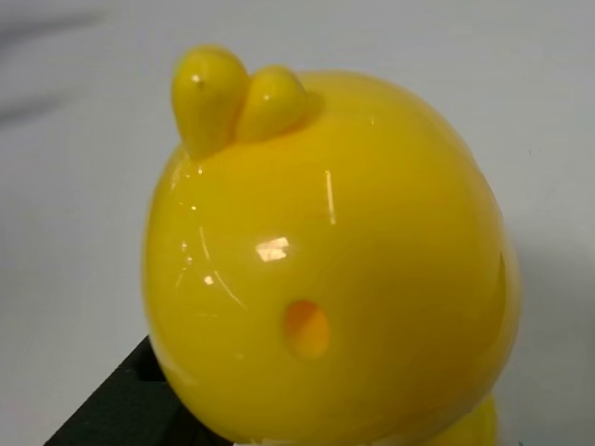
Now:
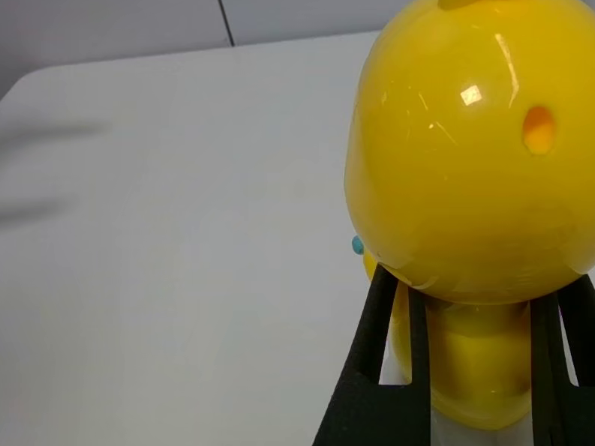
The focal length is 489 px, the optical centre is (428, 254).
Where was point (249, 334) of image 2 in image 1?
hidden
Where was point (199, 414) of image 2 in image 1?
hidden
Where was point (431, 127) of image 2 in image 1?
moved
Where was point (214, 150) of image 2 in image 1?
[225, 27]
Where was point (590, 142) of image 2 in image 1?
moved
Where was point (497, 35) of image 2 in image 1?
moved
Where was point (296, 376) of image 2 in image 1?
hidden
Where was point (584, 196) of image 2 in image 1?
moved
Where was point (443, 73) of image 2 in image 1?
moved
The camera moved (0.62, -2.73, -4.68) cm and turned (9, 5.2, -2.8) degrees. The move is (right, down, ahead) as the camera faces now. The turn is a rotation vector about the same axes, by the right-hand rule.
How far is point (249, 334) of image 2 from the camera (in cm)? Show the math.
In image 1: hidden, so can't triangulate
Depth ≈ 25.4 cm
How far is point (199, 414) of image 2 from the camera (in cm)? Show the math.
In image 1: hidden, so can't triangulate
Depth ≈ 22.3 cm
